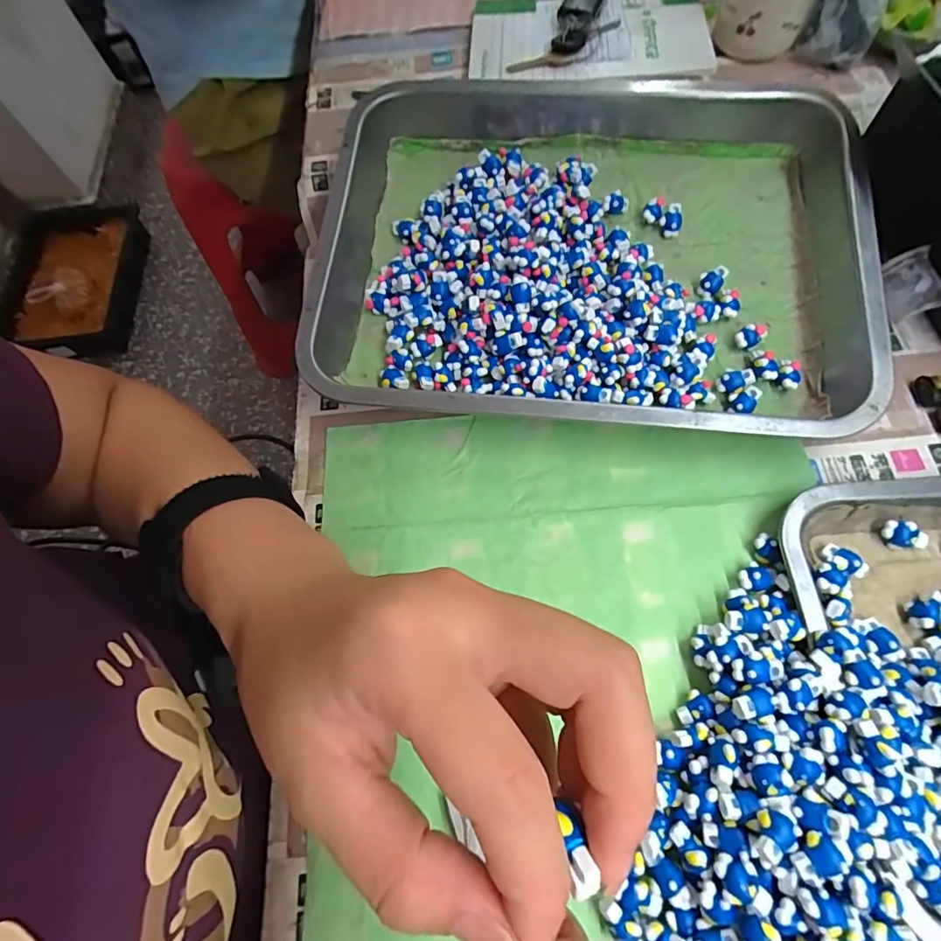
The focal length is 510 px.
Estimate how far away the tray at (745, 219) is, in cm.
35.5
